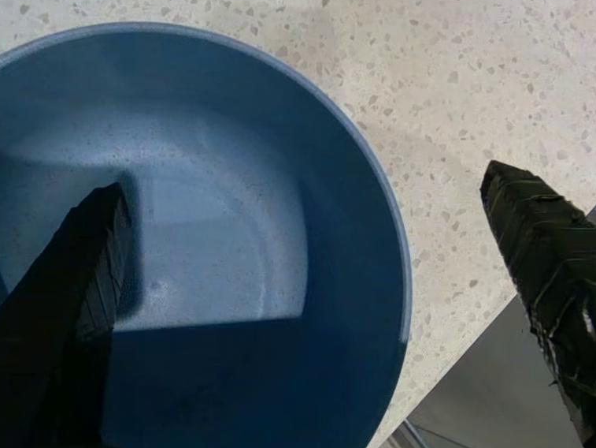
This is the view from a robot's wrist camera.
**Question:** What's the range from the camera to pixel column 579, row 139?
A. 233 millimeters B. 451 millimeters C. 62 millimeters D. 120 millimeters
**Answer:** A. 233 millimeters

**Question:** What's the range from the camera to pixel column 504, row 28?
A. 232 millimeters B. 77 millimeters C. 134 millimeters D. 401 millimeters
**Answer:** A. 232 millimeters

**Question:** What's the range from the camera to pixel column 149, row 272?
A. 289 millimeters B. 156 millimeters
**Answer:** B. 156 millimeters

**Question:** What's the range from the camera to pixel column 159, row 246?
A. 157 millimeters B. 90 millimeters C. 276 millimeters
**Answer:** A. 157 millimeters

